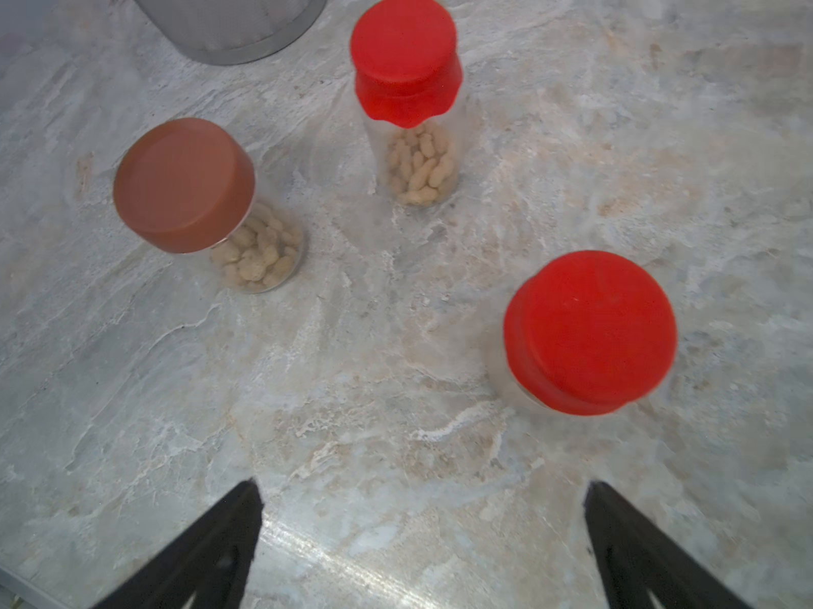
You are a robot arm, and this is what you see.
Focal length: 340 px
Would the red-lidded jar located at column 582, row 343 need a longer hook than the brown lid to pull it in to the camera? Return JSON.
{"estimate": "no"}
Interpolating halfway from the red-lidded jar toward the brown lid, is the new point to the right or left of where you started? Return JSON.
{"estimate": "left"}
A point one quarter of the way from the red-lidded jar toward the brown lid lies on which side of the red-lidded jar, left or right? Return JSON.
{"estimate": "left"}
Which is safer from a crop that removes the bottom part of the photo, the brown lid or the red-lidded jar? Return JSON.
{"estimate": "the brown lid"}
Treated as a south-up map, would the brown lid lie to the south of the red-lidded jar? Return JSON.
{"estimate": "yes"}
